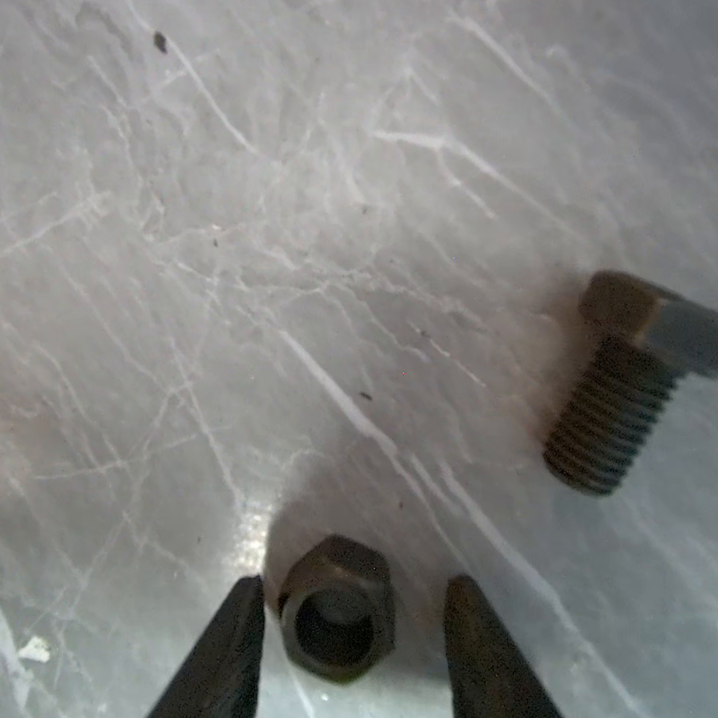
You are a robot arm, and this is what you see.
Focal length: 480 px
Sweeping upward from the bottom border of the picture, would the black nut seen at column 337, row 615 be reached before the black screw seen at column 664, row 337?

yes

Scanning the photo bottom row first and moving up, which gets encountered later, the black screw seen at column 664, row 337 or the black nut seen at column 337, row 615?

the black screw

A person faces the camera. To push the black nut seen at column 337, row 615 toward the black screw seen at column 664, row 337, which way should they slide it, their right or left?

left

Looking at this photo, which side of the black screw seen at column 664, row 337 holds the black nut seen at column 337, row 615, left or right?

left

